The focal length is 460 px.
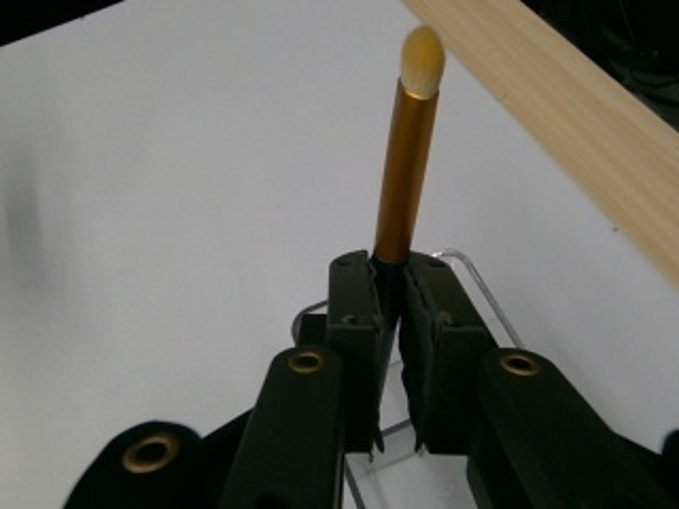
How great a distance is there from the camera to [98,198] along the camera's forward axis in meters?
0.31

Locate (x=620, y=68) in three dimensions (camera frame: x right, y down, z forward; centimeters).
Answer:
(88.1, -58.2, 143.6)

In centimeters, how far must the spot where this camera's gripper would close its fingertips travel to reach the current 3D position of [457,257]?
16.4

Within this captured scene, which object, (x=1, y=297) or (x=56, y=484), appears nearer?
(x=56, y=484)

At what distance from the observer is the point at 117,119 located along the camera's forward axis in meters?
0.34

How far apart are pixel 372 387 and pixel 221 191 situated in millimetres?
246

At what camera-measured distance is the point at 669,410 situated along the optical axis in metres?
0.22

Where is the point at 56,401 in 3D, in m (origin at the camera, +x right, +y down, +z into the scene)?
(-0.154, 0.080, 0.248)

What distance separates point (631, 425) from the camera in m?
0.22

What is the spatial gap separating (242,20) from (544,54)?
0.25 metres

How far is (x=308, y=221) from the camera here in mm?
284

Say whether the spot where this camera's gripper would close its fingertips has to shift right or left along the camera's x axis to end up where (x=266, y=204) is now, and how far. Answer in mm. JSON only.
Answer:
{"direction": "left", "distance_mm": 55}

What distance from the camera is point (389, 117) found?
0.32 meters

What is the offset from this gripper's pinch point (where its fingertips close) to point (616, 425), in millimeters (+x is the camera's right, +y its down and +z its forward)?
(123, 73, 106)

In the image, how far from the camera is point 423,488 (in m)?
0.21

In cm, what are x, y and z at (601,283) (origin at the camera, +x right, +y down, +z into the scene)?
(14.4, 1.6, 25.2)

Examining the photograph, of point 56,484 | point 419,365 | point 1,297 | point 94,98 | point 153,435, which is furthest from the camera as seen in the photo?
point 94,98

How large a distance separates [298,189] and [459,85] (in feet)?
0.46

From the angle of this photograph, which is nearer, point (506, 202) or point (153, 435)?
point (153, 435)

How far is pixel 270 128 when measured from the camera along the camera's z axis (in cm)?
32.5

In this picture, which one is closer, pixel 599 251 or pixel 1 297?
pixel 599 251

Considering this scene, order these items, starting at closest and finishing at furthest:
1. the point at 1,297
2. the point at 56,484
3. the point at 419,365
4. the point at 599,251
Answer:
the point at 419,365 < the point at 56,484 < the point at 599,251 < the point at 1,297

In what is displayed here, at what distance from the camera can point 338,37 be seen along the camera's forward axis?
1.186ft

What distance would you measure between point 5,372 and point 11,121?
8.17 inches

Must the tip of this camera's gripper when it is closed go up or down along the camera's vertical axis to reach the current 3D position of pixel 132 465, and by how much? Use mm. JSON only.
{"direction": "down", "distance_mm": 17}

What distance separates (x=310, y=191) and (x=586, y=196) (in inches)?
6.65

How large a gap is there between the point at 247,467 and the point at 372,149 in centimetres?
27.2
